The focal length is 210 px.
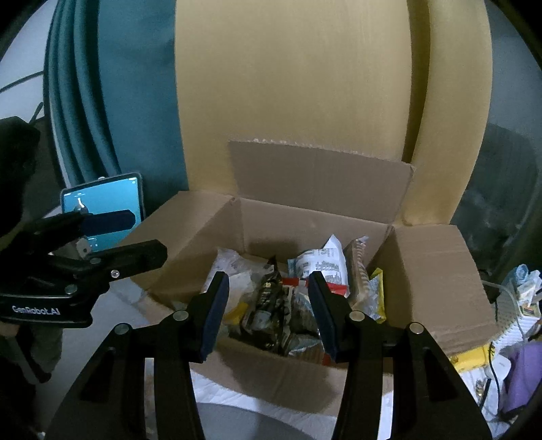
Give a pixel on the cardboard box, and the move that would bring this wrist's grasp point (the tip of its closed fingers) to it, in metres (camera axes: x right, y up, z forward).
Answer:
(271, 369), offset (0.001, -0.087, 0.013)

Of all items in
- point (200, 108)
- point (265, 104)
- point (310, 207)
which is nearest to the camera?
point (265, 104)

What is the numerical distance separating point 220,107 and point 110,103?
260mm

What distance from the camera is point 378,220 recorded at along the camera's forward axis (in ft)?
0.967

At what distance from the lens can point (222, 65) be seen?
0.217 m

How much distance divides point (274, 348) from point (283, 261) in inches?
7.76

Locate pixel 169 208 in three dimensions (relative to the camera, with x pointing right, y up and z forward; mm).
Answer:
(-168, 22, 327)

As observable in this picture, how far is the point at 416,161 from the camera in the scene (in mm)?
211

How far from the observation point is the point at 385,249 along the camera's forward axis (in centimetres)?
29.4

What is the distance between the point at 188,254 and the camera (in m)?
0.253

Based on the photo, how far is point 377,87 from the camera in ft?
0.627

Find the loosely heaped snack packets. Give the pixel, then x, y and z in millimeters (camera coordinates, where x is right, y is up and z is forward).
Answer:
[288, 304], at (26, -110, 258)

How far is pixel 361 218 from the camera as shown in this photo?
30.5 centimetres

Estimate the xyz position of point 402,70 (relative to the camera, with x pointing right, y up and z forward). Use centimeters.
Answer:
(16.7, 18.8, 16.7)

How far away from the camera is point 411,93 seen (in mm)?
183

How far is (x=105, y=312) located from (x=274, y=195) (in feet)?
1.236

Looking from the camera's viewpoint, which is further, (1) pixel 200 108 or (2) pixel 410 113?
(1) pixel 200 108

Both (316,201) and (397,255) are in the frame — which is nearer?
(397,255)

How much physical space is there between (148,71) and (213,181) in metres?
0.253
